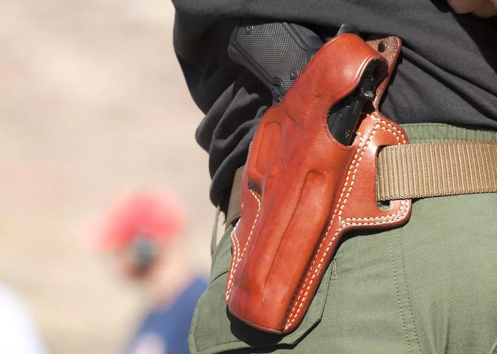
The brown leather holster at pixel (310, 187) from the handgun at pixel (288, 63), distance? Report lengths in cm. 10.3cm
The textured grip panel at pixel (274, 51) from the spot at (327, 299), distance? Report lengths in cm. 19.7cm
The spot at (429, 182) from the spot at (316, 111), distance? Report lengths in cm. 9.7cm
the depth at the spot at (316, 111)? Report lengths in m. 0.571m
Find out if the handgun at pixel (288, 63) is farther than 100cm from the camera no
